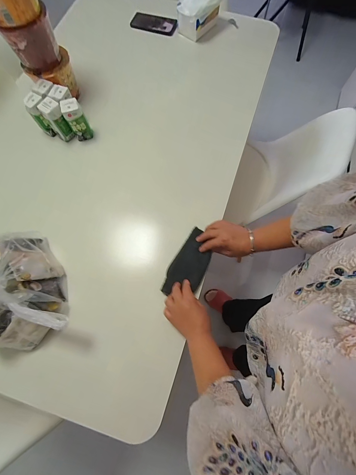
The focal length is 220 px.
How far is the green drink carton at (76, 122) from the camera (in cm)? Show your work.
Opposite edges: (66, 99), (86, 140)
True size: about 13.3 cm
Size in pixels = sqrt((86 - 66)^2 + (140 - 99)^2) = 46 px
Depth = focal length * true size / size in pixels = 220 * 13.3 / 46 = 63.6 cm
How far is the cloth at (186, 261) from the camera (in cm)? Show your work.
Opposite edges: (201, 230), (166, 296)
True size: about 18.9 cm
Size in pixels = sqrt((201 - 166)^2 + (296 - 230)^2) = 75 px
Depth = focal length * true size / size in pixels = 220 * 18.9 / 75 = 55.4 cm
